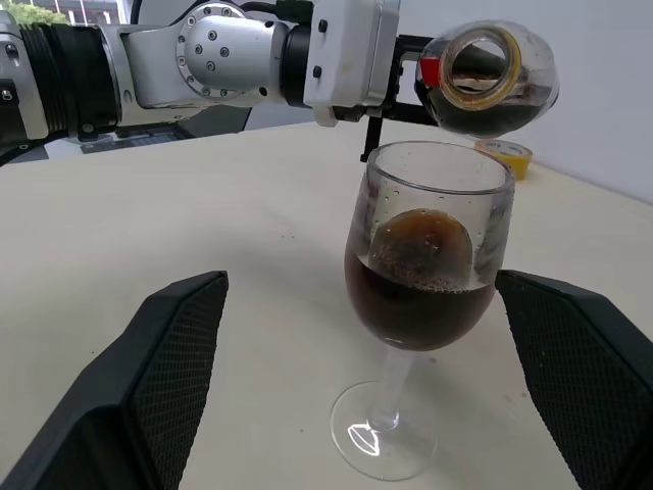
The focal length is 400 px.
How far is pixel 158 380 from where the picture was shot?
64mm

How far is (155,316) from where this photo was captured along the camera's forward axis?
0.234 ft

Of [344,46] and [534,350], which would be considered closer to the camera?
[534,350]

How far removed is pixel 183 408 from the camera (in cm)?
7.3

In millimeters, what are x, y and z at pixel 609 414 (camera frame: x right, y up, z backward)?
(46, -27, -64)

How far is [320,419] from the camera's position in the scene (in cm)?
26.1

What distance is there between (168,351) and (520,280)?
0.253 feet

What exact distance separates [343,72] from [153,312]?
147mm

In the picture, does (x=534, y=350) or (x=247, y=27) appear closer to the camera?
(x=534, y=350)

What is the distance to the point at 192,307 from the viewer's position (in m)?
0.078

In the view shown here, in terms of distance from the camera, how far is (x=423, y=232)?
0.160 meters

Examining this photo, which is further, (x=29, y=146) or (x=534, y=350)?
(x=29, y=146)

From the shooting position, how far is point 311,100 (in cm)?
20.2

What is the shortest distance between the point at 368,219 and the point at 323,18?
0.310 ft

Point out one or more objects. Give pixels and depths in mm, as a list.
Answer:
- drink (417, 297): 169 mm

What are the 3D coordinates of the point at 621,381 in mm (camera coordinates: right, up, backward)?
(47, -21, -62)

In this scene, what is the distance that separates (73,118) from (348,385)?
0.246 meters

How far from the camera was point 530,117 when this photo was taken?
179 millimetres
